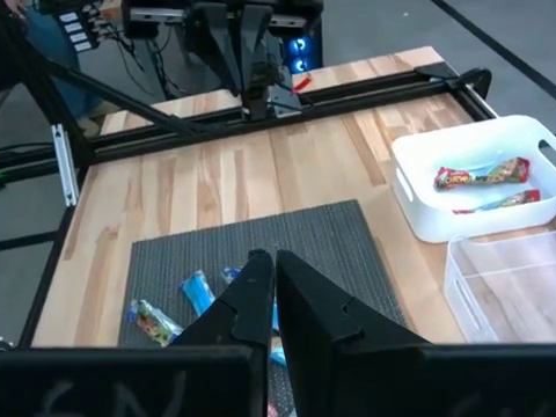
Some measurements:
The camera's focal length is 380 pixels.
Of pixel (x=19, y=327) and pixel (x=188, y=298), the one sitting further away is pixel (x=19, y=327).
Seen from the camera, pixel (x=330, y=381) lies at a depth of 6 cm.
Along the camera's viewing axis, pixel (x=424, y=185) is 57 cm out.
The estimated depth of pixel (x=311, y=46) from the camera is 200 cm.
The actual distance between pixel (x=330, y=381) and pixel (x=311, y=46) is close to 213 cm.
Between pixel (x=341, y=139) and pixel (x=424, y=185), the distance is 18 cm.
